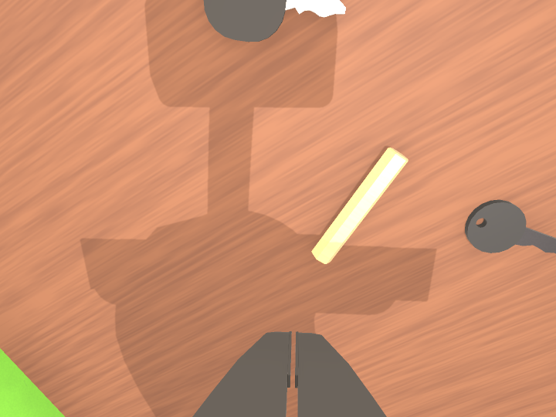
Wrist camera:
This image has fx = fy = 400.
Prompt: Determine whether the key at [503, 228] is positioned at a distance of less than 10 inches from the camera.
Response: yep

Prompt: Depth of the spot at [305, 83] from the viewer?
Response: 5.5 inches

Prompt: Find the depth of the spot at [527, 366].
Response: 7.2 inches

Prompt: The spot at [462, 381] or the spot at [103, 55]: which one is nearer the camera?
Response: the spot at [103, 55]

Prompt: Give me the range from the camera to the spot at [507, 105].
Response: 5.5 inches

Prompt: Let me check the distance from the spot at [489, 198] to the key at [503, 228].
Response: 0.5 inches

